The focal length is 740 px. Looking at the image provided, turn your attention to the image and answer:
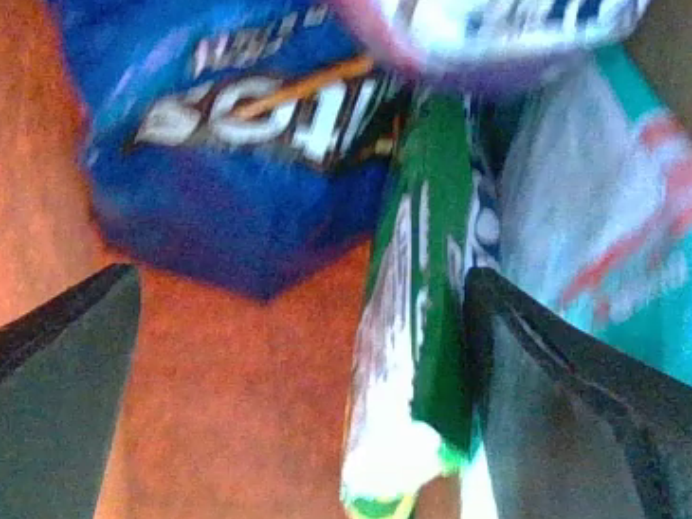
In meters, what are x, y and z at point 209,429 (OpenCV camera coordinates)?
(-0.047, 0.058, 0.259)

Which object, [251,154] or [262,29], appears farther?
[251,154]

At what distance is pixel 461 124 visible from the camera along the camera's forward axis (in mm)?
181

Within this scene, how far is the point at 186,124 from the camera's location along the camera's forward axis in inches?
7.59

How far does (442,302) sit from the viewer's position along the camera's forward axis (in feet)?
0.467

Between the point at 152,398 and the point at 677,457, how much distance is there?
0.221 meters

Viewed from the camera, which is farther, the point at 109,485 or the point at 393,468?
the point at 109,485

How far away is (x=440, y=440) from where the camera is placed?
129mm

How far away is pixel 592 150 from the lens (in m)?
0.153

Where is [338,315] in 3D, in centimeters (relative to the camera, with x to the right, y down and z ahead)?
(-0.3, 2.1, 29.3)

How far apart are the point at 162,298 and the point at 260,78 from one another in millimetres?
124

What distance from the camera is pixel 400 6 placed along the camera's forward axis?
98mm

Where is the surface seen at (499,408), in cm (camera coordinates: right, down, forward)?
(2.5, 2.4, 12.4)

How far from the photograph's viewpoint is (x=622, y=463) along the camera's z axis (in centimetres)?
7.3

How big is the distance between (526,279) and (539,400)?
0.216 feet

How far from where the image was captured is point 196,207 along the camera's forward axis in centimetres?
22.6

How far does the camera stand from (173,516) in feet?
0.789

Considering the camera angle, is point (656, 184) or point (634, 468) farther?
point (656, 184)

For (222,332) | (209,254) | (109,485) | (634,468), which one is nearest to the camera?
(634,468)

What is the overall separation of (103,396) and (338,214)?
0.423ft

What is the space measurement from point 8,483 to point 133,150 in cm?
12.3

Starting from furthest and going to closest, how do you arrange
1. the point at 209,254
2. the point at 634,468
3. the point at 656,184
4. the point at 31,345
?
the point at 209,254 > the point at 656,184 > the point at 31,345 > the point at 634,468

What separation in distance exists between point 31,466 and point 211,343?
178 mm
